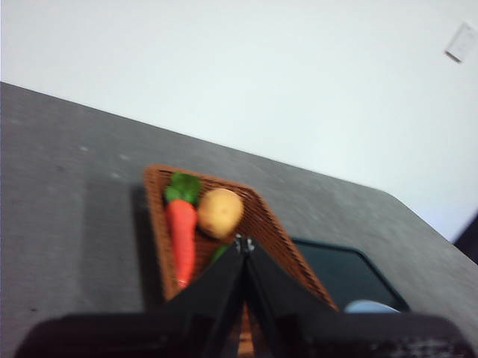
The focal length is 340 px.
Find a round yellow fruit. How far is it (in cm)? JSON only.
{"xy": [221, 206], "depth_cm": 46.1}
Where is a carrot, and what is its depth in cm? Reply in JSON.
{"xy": [181, 215], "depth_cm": 43.3}
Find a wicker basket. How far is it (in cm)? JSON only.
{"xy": [259, 223], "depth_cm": 51.6}
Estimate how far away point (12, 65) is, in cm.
62.9
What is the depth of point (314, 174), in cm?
104.8
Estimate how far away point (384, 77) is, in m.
0.94
